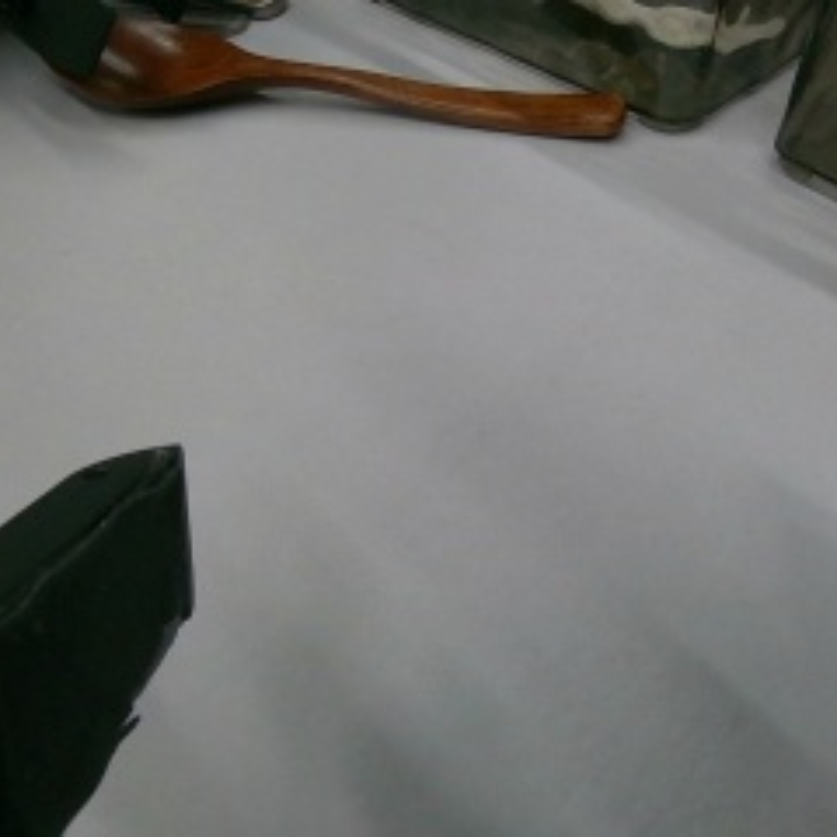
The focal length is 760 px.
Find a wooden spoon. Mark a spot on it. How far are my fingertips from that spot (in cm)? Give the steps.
Where the fingertips would meet: at (516, 462), depth ≈ 11.2 cm
Wooden spoon: at (165, 64), depth ≈ 22.5 cm
Ahead = object depth − fingertip depth = 22.5 − 11.2 = 11.3 cm
Right of the fingertips ≈ -9.6 cm
Down from the fingertips ≈ -11.2 cm
Distance = √(ahead² + right² + down²) = √(11.3² + (-9.6)² + (-11.2)²) = 18.6 cm
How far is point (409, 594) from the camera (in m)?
0.129
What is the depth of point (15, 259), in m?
0.194
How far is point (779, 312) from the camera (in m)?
0.166
